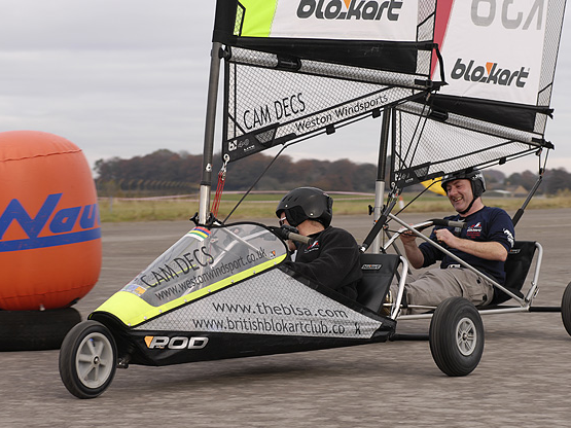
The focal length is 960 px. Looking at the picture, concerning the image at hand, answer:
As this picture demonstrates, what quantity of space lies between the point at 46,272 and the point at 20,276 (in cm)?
22

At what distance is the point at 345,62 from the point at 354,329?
2.20 metres

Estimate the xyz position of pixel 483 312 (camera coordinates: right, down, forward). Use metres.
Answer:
(1.68, 0.84, 8.13)

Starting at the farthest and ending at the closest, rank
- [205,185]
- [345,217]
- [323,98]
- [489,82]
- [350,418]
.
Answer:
[345,217] > [489,82] > [323,98] > [205,185] > [350,418]

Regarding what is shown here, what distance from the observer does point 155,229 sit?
3096 cm

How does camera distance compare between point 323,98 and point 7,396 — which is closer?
point 7,396

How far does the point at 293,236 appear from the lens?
6578 millimetres

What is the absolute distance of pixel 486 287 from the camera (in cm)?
839

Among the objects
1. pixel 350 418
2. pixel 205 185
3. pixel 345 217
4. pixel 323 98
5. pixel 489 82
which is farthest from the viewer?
pixel 345 217

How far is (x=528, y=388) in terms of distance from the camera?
624cm

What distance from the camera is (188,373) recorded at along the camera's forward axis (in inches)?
279

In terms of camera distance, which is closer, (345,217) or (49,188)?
(49,188)

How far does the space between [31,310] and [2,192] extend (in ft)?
3.50

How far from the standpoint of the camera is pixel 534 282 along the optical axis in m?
8.83

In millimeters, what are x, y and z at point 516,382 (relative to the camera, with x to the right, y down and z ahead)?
(1567, 1139, 6475)

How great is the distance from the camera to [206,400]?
592 centimetres

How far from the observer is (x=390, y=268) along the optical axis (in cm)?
732

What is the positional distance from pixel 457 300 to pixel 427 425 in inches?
73.2

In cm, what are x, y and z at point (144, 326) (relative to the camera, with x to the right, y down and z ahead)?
(-85, 68, 583)

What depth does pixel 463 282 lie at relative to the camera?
27.1 ft

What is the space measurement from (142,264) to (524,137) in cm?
864

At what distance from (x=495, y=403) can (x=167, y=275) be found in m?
2.16

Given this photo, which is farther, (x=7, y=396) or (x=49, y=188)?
(x=49, y=188)
